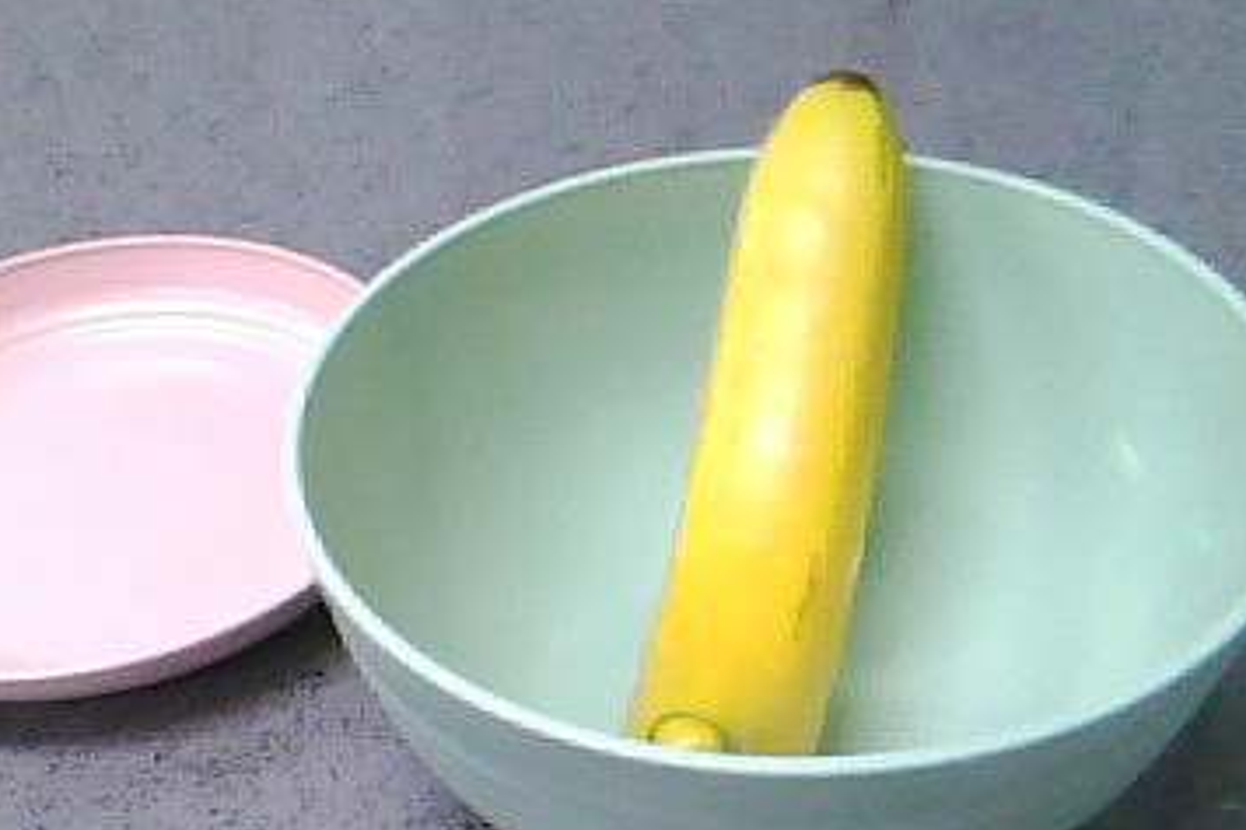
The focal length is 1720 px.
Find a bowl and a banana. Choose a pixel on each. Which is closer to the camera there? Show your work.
Bowl: pixel (1100, 460), depth: about 38.4 cm
Banana: pixel (750, 625), depth: about 34.7 cm
Depths: 34.7 < 38.4
Closer to the camera: banana
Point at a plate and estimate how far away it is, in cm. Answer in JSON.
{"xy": [12, 495], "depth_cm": 50.1}
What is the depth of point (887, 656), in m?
0.408
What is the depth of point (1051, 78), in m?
0.616
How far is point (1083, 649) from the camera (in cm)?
37.5
